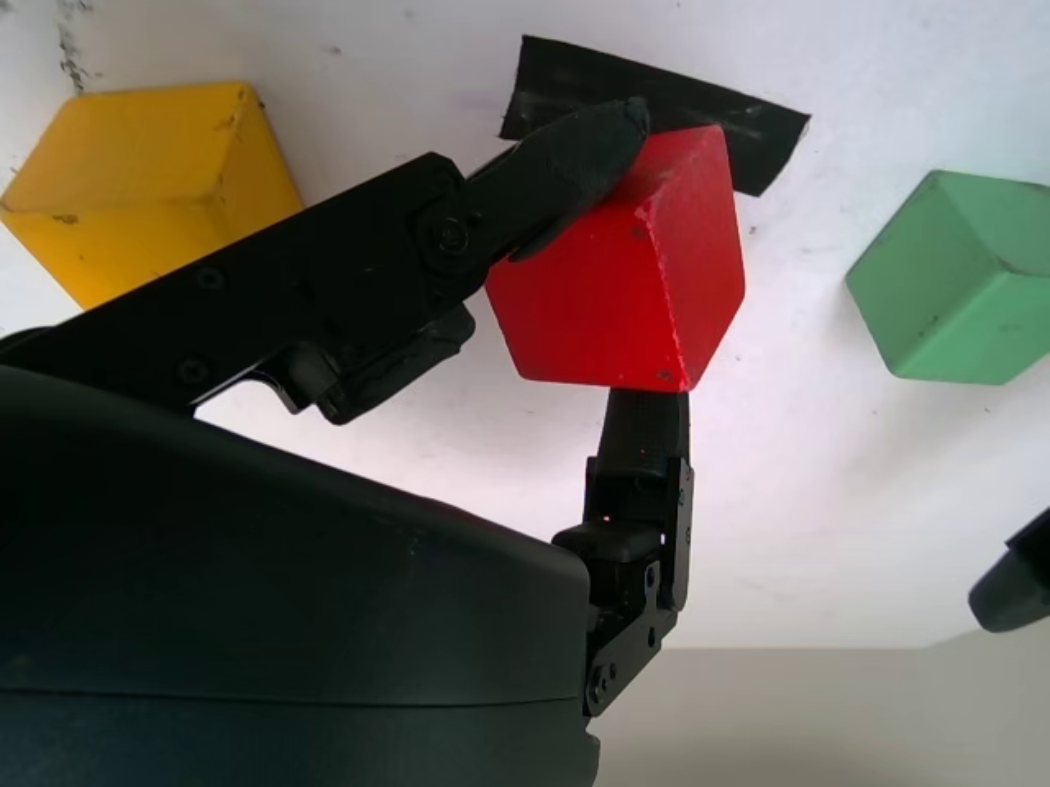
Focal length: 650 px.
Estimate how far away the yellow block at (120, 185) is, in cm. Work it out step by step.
True size ≈ 6.2 cm
Edges: (14, 235), (266, 117)
Apparent size = sqrt((266 - 14)^2 + (235 - 117)^2) = 278 px
Depth = focal length * true size / apparent size = 650 * 6.2 / 278 = 14.5 cm
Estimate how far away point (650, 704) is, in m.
0.79
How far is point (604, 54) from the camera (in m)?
0.16
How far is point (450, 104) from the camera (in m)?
0.17
